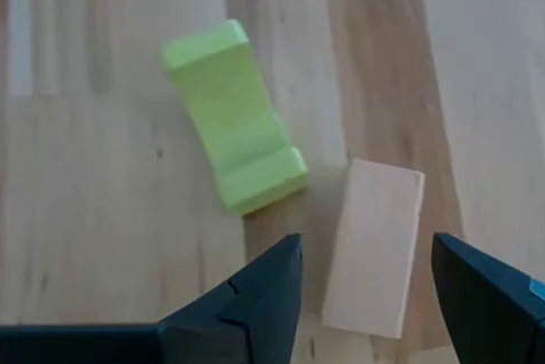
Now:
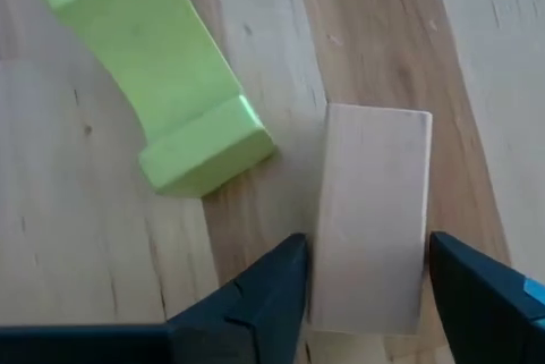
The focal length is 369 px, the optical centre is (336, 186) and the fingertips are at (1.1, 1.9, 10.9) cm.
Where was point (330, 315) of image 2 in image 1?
[339, 313]
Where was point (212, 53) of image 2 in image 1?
[269, 112]
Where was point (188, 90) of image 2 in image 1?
[250, 136]
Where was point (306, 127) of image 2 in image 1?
[330, 172]
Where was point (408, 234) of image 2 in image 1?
[400, 259]
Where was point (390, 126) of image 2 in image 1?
[393, 181]
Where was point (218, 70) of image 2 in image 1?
[271, 125]
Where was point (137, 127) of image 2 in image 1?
[204, 156]
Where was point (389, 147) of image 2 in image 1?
[391, 195]
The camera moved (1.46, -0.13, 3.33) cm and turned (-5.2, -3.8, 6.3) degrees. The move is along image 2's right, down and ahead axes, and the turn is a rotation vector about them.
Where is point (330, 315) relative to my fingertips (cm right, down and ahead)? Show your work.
In image 1: (339, 313)
Lens distortion: small
With the camera's turn undone = (339, 313) rotated by (5.2, 3.8, -6.3) degrees = (375, 275)
Parallax in x = 375 − 330 = 45 px
Pixels from centre = 375 − 336 = 39 px
Depth = (focal length × move right − pixels from centre × move ahead) ÷ parallax = (369 × 1.46 − 39 × 3.33) ÷ 45 = (538.74 − 129.87) ÷ 45 = 408.87 ÷ 45 = 9.1 cm
Right of the camera = (x − centre x) × depth ÷ focal length = (330 − 336) × 9.1 ÷ 369 = -0.1 cm
Down from the camera = (y − centre y) × depth ÷ focal length = (315 − 186) × 9.1 ÷ 369 = 3.2 cm
From the fingertips = (right, down, depth) − fingertips = (-0.1, 3.2, 9.1) − (1.1, 1.9, 10.9) = (-1.2, 1.3, -1.8) cm
Is that point where the fingertips would close? yes
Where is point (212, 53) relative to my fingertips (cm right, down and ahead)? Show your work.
In image 1: (269, 112)
Lens distortion: small
With the camera's turn undone = (269, 112) rotated by (5.2, 3.8, -6.3) degrees = (283, 84)
Parallax in x = 283 − 212 = 71 px
Pixels from centre = 283 − 336 = -53 px
Depth = (focal length × move right − pixels from centre × move ahead) ÷ parallax = (369 × 1.46 − (-53) × 3.33) ÷ 71 = (538.74 − (-176.49)) ÷ 71 = 715.23 ÷ 71 = 10.1 cm
Right of the camera = (x − centre x) × depth ÷ focal length = (212 − 336) × 10.1 ÷ 369 = -3.4 cm
Down from the camera = (y − centre y) × depth ÷ focal length = (53 − 186) × 10.1 ÷ 369 = -3.6 cm
From the fingertips = (right, down, depth) − fingertips = (-3.4, -3.6, 10.1) − (1.1, 1.9, 10.9) = (-4.5, -5.5, -0.8) cm
Is that point where the fingertips would close? no
